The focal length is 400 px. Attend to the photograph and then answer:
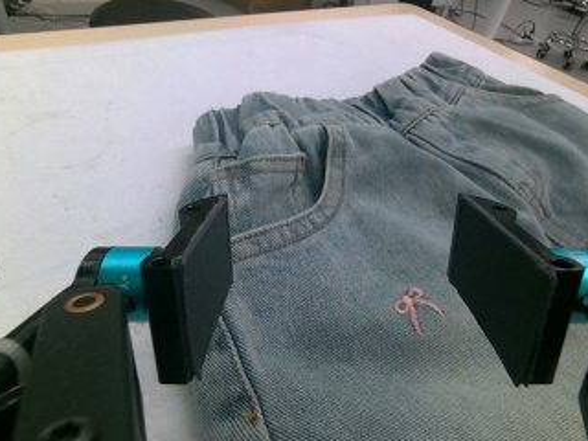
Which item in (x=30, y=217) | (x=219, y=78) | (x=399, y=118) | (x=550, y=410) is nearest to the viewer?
(x=550, y=410)

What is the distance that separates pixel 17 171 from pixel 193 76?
144 mm

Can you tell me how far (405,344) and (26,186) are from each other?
0.187 m

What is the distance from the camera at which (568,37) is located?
275.8cm

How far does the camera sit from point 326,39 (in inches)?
15.76

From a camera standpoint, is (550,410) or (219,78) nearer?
(550,410)

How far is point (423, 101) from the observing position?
0.250 meters

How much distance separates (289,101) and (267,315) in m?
0.124

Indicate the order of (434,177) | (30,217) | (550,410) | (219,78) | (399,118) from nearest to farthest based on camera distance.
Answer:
(550,410) < (30,217) < (434,177) < (399,118) < (219,78)

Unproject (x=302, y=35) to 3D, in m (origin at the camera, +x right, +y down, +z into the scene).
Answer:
(0.009, -0.185, 0.398)

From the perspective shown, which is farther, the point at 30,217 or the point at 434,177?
the point at 434,177

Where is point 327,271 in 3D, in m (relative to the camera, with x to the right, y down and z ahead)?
(0.014, 0.020, 0.159)

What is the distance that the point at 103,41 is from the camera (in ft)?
1.042

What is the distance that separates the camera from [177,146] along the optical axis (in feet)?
0.774

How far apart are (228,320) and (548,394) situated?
12.1cm

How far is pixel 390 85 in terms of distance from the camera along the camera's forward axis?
0.262m

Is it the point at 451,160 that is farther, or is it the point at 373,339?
the point at 451,160

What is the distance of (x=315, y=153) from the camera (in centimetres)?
19.1

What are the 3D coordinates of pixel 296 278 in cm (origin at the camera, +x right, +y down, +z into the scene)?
(0.1, 2.2, 15.3)

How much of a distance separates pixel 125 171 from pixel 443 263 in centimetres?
16.5

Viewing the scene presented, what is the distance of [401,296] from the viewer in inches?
6.23

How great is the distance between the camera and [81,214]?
187 millimetres
